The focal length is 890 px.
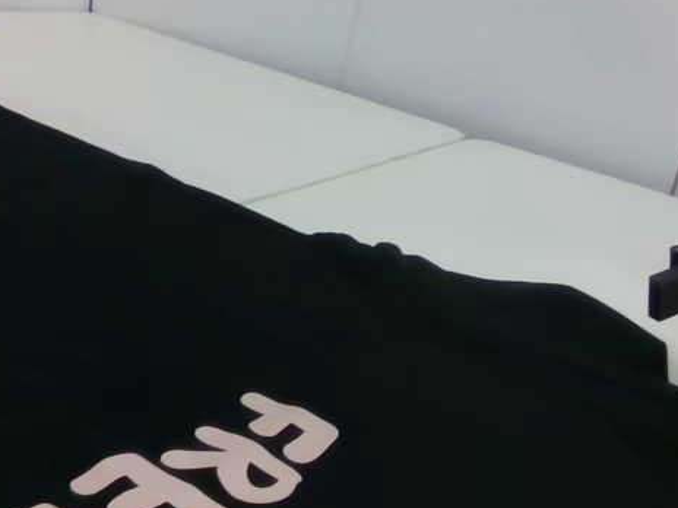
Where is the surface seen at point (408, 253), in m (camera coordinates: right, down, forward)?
(0.044, -0.001, 0.571)

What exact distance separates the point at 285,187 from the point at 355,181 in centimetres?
6.8

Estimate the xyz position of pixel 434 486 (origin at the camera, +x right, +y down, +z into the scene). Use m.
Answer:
(0.036, 0.088, 0.343)

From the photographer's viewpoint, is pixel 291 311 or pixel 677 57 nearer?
pixel 291 311

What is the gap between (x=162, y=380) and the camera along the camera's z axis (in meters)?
0.373

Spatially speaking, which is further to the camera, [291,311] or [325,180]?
[325,180]

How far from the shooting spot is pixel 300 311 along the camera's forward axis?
0.451 m

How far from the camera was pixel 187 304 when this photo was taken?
43.7 centimetres

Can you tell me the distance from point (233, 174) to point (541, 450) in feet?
1.110

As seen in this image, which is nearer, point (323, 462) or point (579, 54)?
point (323, 462)

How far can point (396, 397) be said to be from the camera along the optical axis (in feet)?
1.299

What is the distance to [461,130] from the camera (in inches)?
36.06

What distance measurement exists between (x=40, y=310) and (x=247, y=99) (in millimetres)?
478

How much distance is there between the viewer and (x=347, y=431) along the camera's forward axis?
14.41 inches

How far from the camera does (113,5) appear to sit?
42.67 inches

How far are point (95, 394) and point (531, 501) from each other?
0.174 meters

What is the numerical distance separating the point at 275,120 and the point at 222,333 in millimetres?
413

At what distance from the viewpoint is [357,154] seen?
0.753m

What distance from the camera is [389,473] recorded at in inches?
13.59

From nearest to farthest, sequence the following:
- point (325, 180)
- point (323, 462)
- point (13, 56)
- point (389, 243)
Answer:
point (323, 462) < point (389, 243) < point (325, 180) < point (13, 56)

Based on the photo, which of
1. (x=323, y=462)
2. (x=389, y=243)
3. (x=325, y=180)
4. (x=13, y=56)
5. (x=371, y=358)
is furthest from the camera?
(x=13, y=56)

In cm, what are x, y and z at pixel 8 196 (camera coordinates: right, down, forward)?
(-19.4, -3.4, 51.3)

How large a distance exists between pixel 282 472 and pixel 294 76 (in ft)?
2.352
